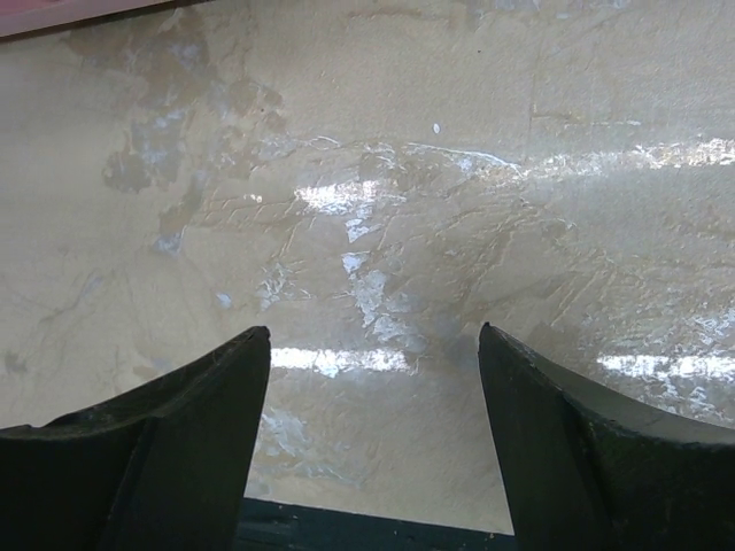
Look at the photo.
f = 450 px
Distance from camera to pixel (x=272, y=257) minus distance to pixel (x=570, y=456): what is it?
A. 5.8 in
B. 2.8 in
A
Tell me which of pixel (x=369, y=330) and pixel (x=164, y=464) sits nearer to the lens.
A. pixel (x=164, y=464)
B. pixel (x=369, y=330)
A
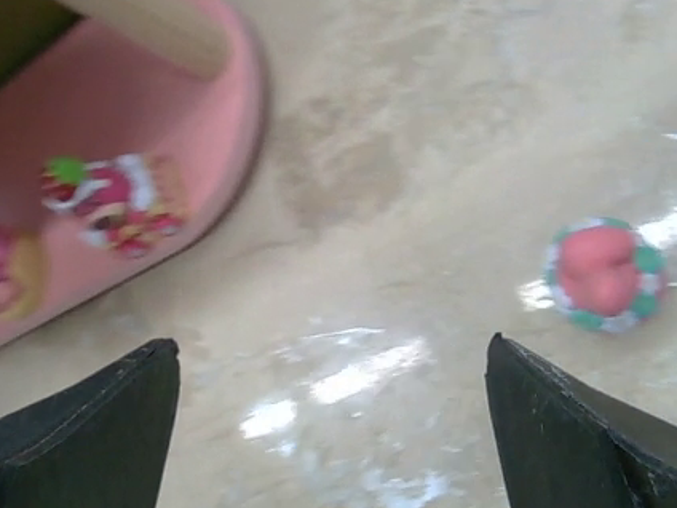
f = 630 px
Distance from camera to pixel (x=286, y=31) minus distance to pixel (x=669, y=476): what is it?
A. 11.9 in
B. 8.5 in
A
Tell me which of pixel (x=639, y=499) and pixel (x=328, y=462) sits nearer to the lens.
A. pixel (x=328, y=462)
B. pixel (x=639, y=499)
B
